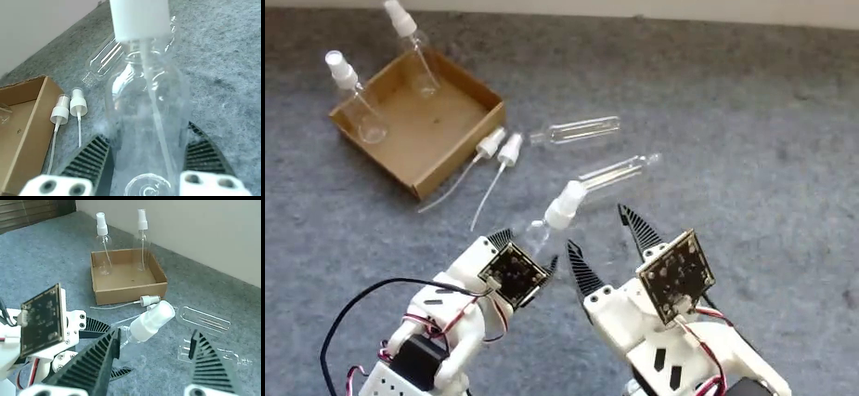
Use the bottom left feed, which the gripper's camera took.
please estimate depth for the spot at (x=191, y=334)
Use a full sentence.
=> The spot at (x=191, y=334) has a depth from the camera of 33.9 cm.
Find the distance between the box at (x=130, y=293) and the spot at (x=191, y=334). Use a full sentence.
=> distance from the box at (x=130, y=293) to the spot at (x=191, y=334) is roughly 14.2 cm
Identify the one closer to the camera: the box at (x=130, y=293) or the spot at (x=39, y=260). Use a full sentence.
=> Of the two, the box at (x=130, y=293) and the spot at (x=39, y=260), the one nearest the camera is the box at (x=130, y=293).
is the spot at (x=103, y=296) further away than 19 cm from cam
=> yes
